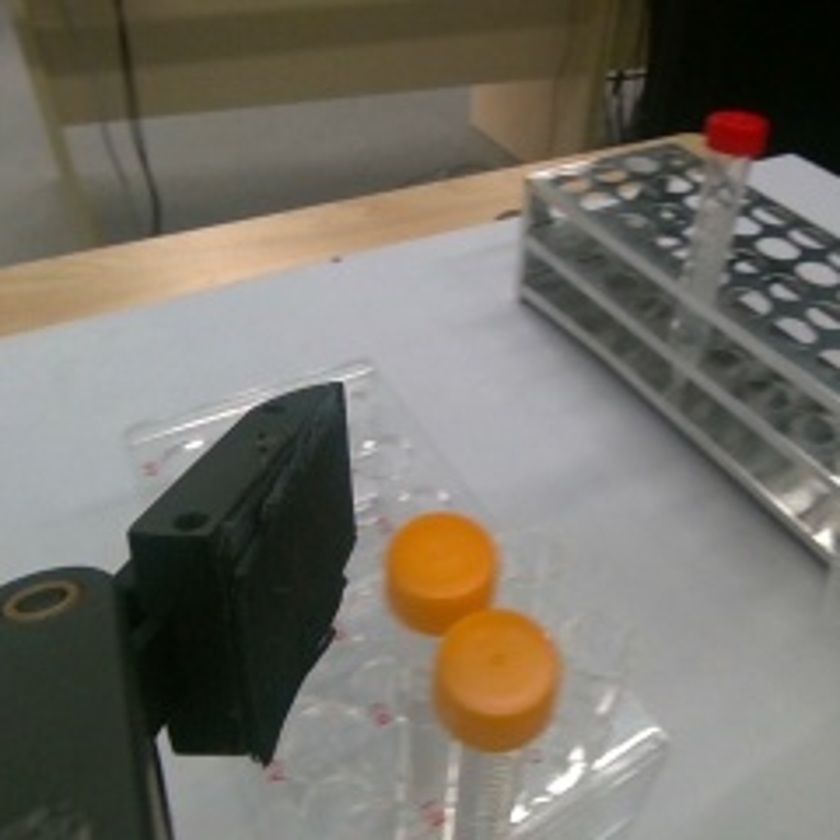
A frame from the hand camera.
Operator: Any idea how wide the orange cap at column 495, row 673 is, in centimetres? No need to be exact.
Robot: 2 centimetres
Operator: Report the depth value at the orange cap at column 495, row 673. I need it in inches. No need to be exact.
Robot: 5 inches
